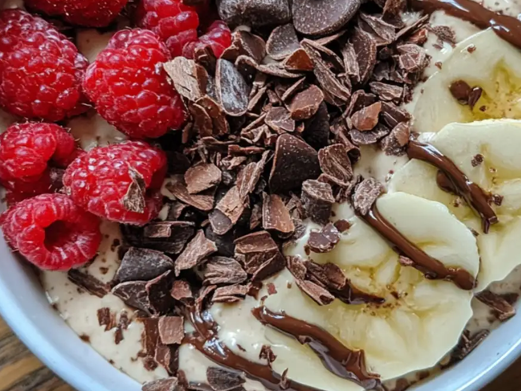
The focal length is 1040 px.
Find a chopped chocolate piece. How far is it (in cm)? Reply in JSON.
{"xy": [325, 8], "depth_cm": 23.0}
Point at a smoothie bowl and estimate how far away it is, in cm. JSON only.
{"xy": [282, 108], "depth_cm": 22.6}
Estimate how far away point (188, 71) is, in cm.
22.3
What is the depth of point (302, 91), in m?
0.227
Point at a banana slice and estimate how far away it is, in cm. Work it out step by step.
Location: (378, 274)
Endpoints: (245, 354), (475, 250)
Apparent span = √((475 - 245)² + (354 - 250)²) = 252 px
Actual span ≈ 5.3 cm
Distance = focal length × actual span / apparent span = 1040 × 5.3 / 252 = 21.9 cm
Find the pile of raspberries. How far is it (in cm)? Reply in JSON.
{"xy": [120, 70], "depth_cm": 22.0}
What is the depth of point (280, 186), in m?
0.226
